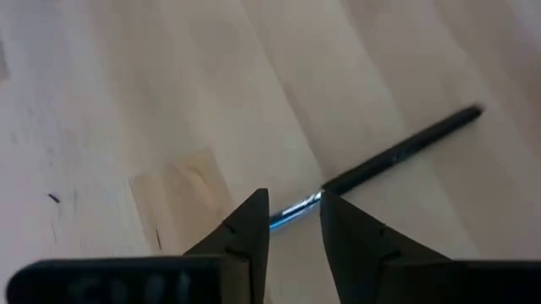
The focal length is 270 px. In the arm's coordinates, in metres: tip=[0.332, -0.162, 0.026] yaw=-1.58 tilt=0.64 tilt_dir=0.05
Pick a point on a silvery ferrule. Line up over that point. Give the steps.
Silvery ferrule: at (295, 209)
Spot straight below the gripper: (296, 206)
Gap right in the image ≈ 0.000 m
Gap up in the image ≈ -0.001 m
Image right, in the arm's axes = (cos(yaw), sin(yaw)) = (cos(-1.58), sin(-1.58)) = (-0.009, -1.000)
Image up, in the arm's axes = (-sin(yaw), cos(yaw)) = (1.000, -0.009)
Move = gap right * image right + gap up * image up = 0.000 * (-0.009, -1.000) + (-0.001) * (1.000, -0.009) = (-0.001, 0.000) m
Goal = tip + move = (0.332, -0.162) + (-0.001, 0.000) = (0.331, -0.162) m
Length of the move = sqrt((-0.001)^2 + 0.000^2) = 0.001 m
Lined up already (within 0.02 m)? 0.001 < 0.02, so yes
